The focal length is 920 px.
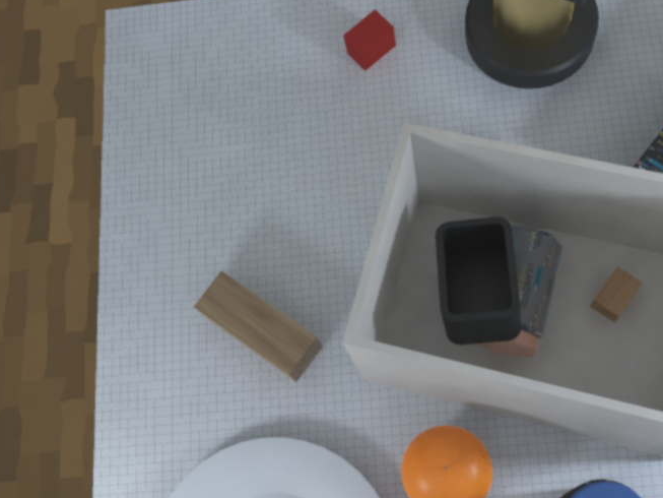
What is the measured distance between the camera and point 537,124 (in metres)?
0.963

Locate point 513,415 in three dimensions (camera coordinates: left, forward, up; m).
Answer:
(-0.169, 0.855, -0.154)

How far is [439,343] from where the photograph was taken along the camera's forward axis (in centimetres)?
90.2

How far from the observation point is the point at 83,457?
1593mm

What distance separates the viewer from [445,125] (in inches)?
38.46

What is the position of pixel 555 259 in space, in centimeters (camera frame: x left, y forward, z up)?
(-21.1, 86.4, -1.0)

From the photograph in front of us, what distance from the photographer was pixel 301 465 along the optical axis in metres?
0.873

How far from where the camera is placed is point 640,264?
899 millimetres

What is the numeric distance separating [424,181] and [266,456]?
304 millimetres

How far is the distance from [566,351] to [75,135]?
120.5 centimetres

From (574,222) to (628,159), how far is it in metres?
0.110

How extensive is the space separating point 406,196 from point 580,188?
0.516 ft

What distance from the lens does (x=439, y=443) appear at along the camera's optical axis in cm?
80.6

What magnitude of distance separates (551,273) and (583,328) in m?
0.072

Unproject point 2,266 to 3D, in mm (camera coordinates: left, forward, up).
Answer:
(613, 1728, -33)

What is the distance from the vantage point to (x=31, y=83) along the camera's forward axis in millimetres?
1846

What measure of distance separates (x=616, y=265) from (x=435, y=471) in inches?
11.04

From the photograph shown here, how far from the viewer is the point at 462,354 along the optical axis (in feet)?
2.938
